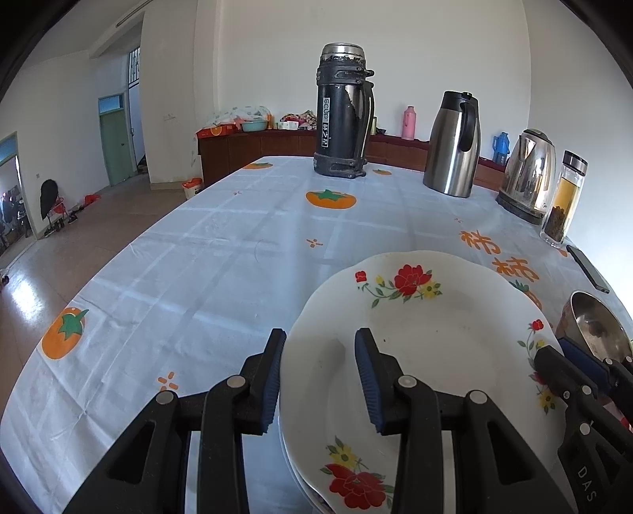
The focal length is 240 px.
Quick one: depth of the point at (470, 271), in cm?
Roughly 15.1cm
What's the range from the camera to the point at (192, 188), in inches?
Roughly 100.2in
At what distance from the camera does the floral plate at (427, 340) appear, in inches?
Roughly 5.5in
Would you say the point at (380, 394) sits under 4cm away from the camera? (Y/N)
N
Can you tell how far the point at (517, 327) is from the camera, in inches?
Roughly 4.9in
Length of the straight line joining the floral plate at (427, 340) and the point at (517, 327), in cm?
Roughly 7.0cm
